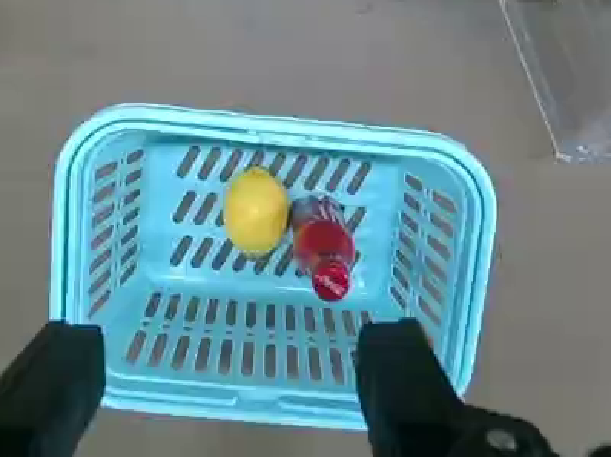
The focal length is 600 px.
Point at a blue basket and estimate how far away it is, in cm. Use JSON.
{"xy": [215, 332], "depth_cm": 54.2}
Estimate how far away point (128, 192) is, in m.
0.55
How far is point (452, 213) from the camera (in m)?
0.47
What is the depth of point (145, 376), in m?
0.47
